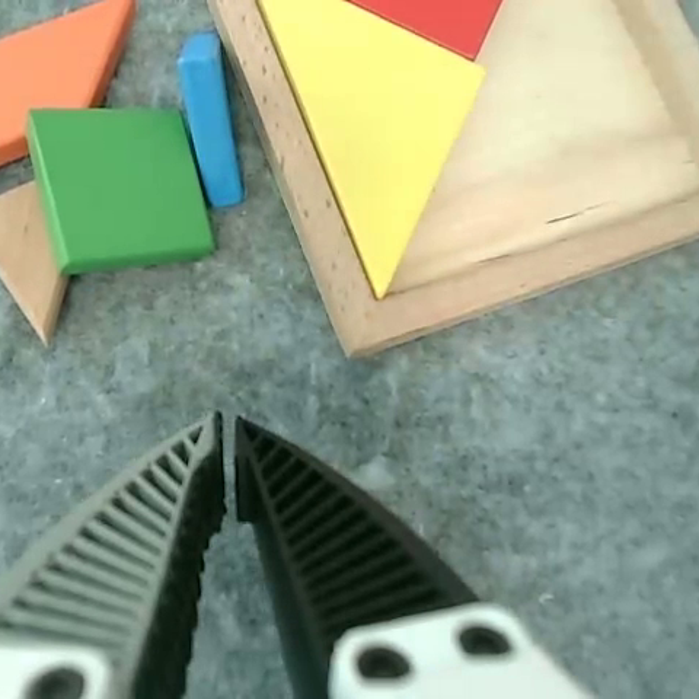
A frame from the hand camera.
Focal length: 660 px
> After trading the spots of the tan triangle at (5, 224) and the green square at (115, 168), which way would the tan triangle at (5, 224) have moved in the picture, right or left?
right
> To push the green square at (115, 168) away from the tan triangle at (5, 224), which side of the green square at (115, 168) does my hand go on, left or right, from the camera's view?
left
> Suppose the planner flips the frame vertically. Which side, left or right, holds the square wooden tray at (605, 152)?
right
